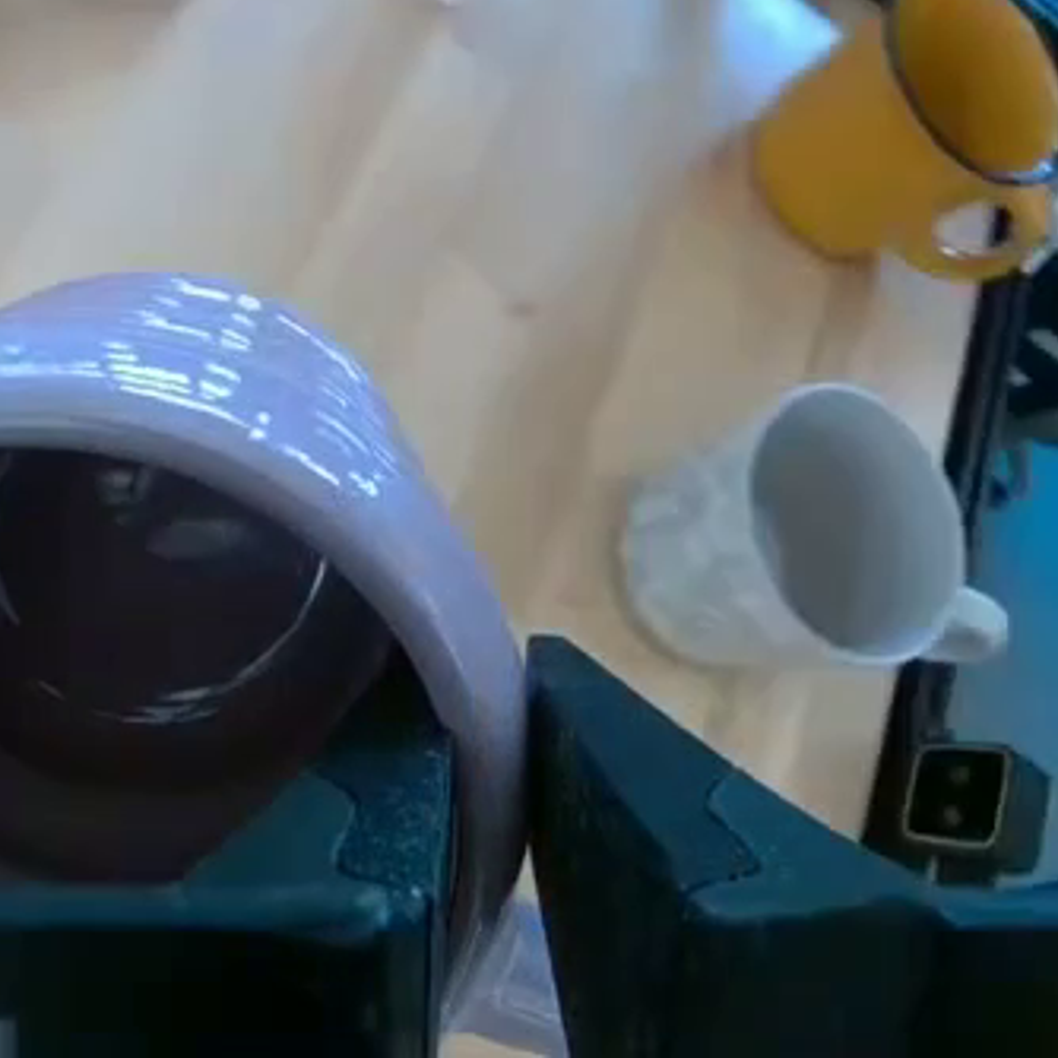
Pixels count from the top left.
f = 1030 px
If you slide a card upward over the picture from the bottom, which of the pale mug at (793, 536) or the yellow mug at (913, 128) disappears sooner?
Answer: the pale mug
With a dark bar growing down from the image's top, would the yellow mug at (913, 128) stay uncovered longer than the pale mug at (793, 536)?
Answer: no
